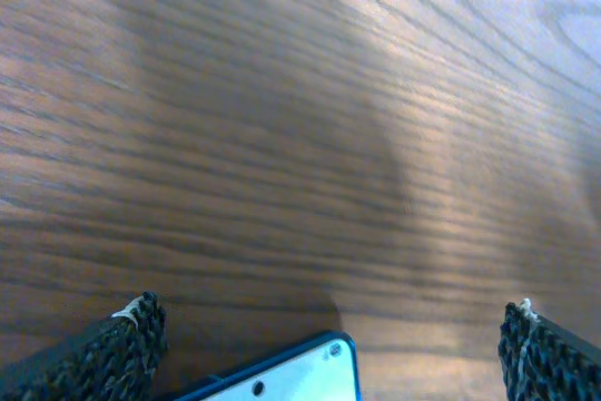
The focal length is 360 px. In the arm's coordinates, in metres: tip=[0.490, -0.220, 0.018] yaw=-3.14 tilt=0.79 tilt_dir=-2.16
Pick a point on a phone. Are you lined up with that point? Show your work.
Phone: pixel (309, 372)
Spot straight below the gripper: (292, 317)
Offset right in the image ≈ 0.002 m
Offset up in the image ≈ -0.015 m
Image right, in the arm's axes = (cos(yaw), sin(yaw)) = (cos(-3.14), sin(-3.14)) = (-1.000, -0.002)
Image up, in the arm's axes = (-sin(yaw), cos(yaw)) = (0.002, -1.000)
Move = offset right × image right + offset up × image up = 0.002 × (-1.000, -0.002) + (-0.015) × (0.002, -1.000) = (-0.002, 0.015) m
New position = tip + move = (0.490, -0.220) + (-0.002, 0.015) = (0.488, -0.205) m
Length of the move = √((-0.002)² + 0.015²) = 0.015 m
Lined up (within 0.02 m)? 0.015 < 0.02, so yes
